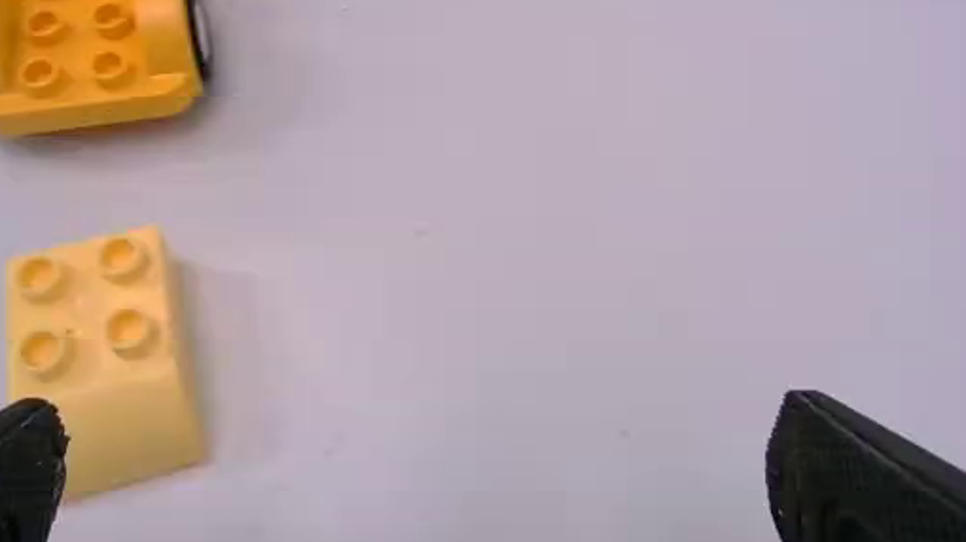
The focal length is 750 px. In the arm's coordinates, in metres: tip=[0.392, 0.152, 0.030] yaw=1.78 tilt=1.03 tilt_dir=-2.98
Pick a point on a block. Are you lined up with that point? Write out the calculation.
Block: at (103, 357)
Spot straight below the gripper: (400, 514)
Gap right in the picture ≈ -0.059 m
Gap up in the picture ≈ 0.025 m
Picture right, in the arm's axes = (cos(yaw), sin(yaw)) = (cos(1.78), sin(1.78)) = (-0.208, 0.978)
Picture up, in the arm's axes = (-sin(yaw), cos(yaw)) = (-0.978, -0.208)
Move = gap right × picture right + gap up × picture up = -0.059 × (-0.208, 0.978) + 0.025 × (-0.978, -0.208) = (-0.012, -0.063) m
New position = tip + move = (0.392, 0.152) + (-0.012, -0.063) = (0.380, 0.089) m
Distance to move = √((-0.012)² + (-0.063)²) = 0.064 m
Lined up (within 0.02 m)? 0.064 ≥ 0.02, so no
